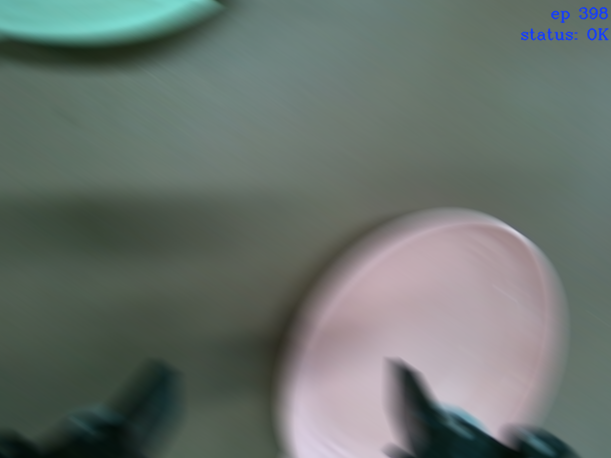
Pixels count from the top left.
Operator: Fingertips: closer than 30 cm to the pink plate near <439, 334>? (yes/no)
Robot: yes
